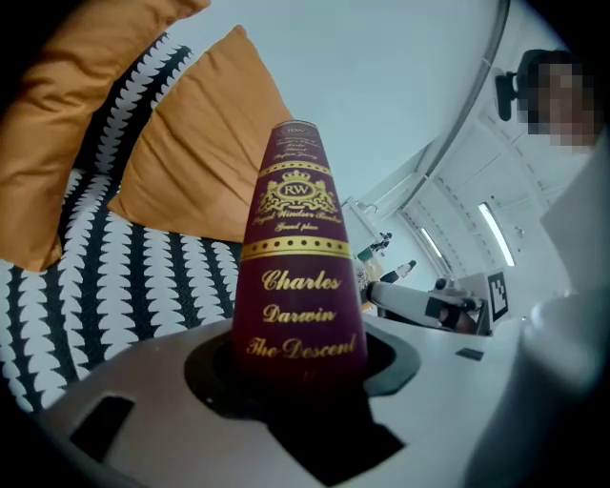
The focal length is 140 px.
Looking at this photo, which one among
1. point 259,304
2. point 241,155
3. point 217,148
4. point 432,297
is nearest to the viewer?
point 259,304

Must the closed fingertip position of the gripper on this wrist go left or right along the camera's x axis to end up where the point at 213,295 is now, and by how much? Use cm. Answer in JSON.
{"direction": "left", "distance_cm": 15.6}

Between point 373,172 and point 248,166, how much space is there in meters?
1.23

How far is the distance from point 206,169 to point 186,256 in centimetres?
15.1

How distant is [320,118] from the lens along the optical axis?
46.1cm

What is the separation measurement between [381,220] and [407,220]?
1.19 m

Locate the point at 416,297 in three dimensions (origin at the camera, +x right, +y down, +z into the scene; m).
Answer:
(0.106, 0.051, 0.108)

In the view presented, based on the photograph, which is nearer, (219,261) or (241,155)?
(241,155)

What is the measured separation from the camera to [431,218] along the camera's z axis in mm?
3614

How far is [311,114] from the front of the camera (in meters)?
0.43

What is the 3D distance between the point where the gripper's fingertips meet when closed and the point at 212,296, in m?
0.19

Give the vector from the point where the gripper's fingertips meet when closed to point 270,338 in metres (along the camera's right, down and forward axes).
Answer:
(-0.023, -0.010, -0.054)

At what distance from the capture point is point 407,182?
2579mm

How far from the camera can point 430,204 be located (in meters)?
3.22

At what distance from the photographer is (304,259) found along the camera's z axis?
2.64 inches

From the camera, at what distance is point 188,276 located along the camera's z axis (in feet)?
0.62

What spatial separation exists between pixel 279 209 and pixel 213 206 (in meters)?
0.22

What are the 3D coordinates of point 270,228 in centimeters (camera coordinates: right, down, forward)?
(-1.7, -0.8, 7.5)

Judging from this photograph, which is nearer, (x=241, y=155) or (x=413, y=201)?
(x=241, y=155)

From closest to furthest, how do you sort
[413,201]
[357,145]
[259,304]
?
[259,304], [357,145], [413,201]

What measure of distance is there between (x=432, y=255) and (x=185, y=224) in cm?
646.3

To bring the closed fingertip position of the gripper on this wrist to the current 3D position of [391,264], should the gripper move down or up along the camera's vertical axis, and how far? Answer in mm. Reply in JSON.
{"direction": "down", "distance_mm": 794}

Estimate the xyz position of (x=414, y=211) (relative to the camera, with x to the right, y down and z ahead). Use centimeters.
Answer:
(378.6, -109.1, 409.7)

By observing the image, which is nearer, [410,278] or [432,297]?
[432,297]

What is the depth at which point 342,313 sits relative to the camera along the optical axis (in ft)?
0.20

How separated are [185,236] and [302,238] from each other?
0.872 ft

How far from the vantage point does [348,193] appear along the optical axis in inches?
48.94
